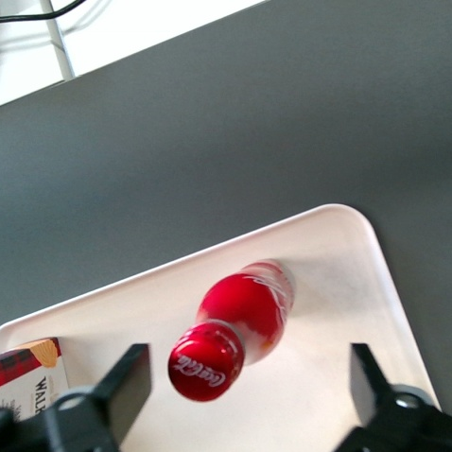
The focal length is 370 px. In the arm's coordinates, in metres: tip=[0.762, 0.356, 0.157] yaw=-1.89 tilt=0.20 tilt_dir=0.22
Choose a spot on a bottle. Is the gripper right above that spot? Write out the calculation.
Bottle: at (237, 326)
Going straight down, the gripper lands at: (246, 352)
Offset right in the image ≈ -0.006 m
Offset up in the image ≈ 0.009 m
Image right, in the arm's axes = (cos(yaw), sin(yaw)) = (cos(-1.89), sin(-1.89)) = (-0.314, -0.949)
Image up, in the arm's axes = (-sin(yaw), cos(yaw)) = (0.949, -0.314)
Move = offset right * image right + offset up * image up = -0.006 * (-0.314, -0.949) + 0.009 * (0.949, -0.314) = (0.010, 0.003) m
Target = tip + move = (0.762, 0.356) + (0.010, 0.003) = (0.772, 0.359) m
Length of the move = sqrt(0.010^2 + 0.003^2) = 0.010 m
Lined up (within 0.02 m)? 0.010 < 0.02, so yes
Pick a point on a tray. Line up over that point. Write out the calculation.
Tray: at (340, 285)
Going straight down, the gripper lands at: (246, 352)
Offset right in the image ≈ 0.053 m
Offset up in the image ≈ 0.009 m
Image right, in the arm's axes = (cos(yaw), sin(yaw)) = (cos(-1.89), sin(-1.89)) = (-0.314, -0.949)
Image up, in the arm's axes = (-sin(yaw), cos(yaw)) = (0.949, -0.314)
Move = offset right * image right + offset up * image up = 0.053 * (-0.314, -0.949) + 0.009 * (0.949, -0.314) = (-0.008, -0.053) m
Target = tip + move = (0.762, 0.356) + (-0.008, -0.053) = (0.754, 0.303) m
Length of the move = sqrt((-0.008)^2 + (-0.053)^2) = 0.054 m
Lined up before the move (within 0.02 m)? 0.054 >= 0.02, so no
